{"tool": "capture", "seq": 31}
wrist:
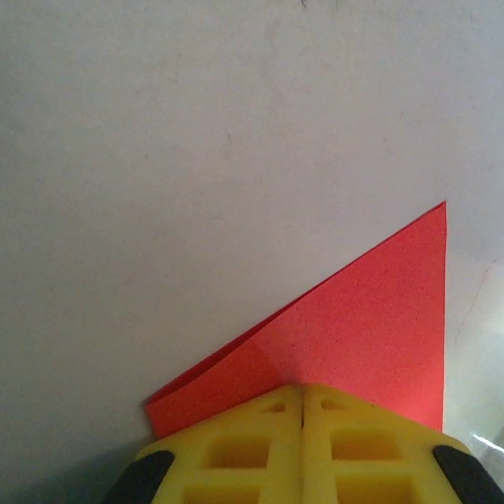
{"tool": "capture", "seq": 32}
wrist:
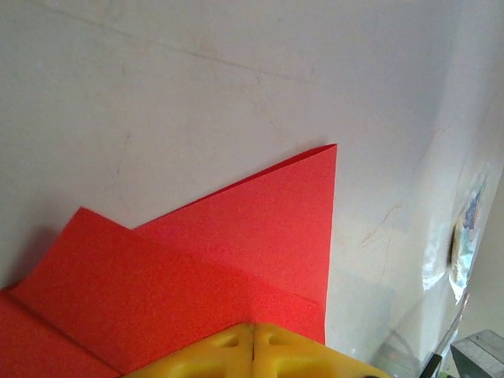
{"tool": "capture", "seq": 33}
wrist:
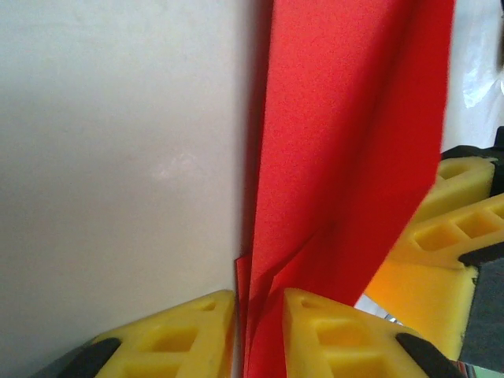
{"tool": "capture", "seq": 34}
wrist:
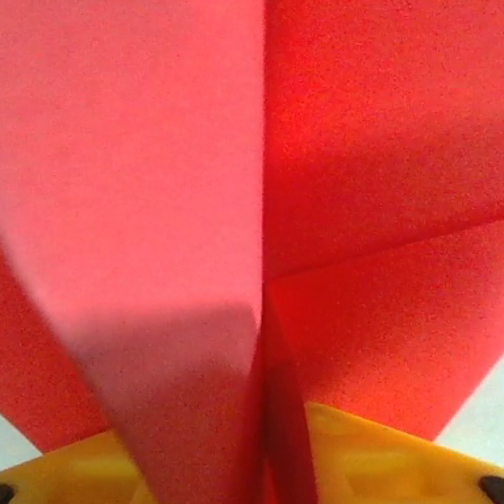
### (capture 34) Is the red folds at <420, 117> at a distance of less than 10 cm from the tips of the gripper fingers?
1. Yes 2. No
1.

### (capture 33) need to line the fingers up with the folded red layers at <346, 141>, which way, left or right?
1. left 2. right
2.

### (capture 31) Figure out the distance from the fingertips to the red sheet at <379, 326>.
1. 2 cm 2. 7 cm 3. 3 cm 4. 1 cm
3.

